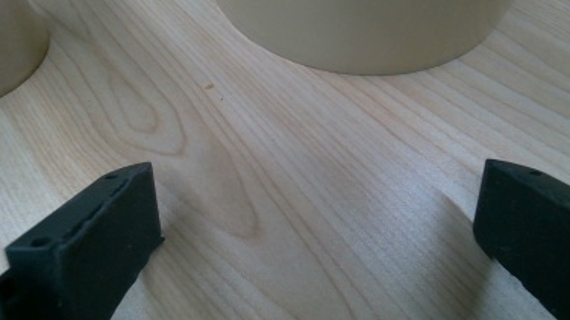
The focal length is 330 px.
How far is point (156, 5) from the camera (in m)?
0.14
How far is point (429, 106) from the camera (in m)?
0.12
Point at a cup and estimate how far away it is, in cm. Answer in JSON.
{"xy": [355, 20], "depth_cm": 10.2}
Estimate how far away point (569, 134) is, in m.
0.11
